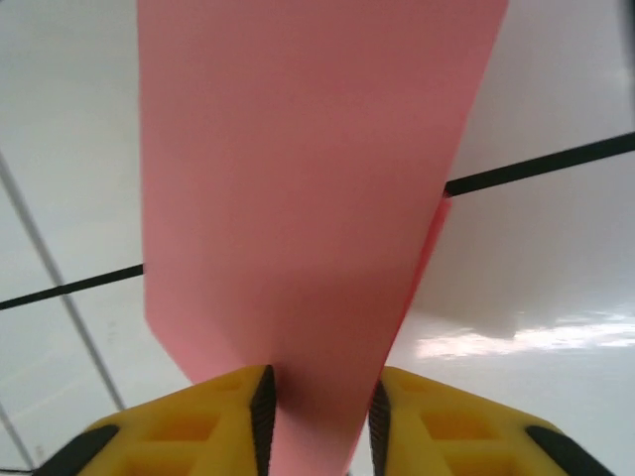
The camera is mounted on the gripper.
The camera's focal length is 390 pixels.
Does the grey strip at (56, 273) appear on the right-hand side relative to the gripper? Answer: No
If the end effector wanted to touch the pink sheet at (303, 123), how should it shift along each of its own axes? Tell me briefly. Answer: Shift 0.2 in left, 2.2 in up and 1.1 in forward.
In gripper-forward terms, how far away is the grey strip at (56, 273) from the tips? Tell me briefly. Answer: It's 2.8 in.
